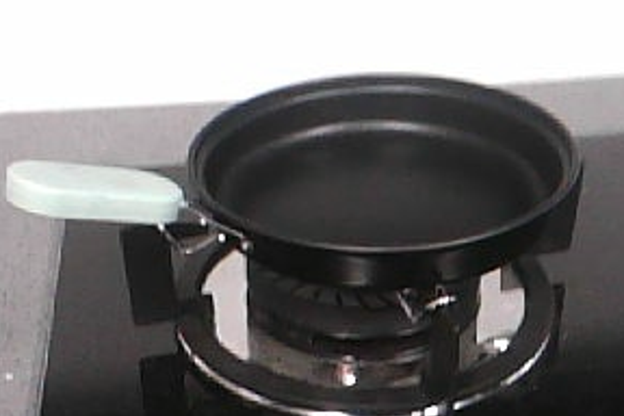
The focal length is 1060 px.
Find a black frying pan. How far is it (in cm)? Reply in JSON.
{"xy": [365, 180], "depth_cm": 50.8}
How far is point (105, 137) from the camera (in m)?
0.69
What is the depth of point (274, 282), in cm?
47.1
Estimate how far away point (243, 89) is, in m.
0.73
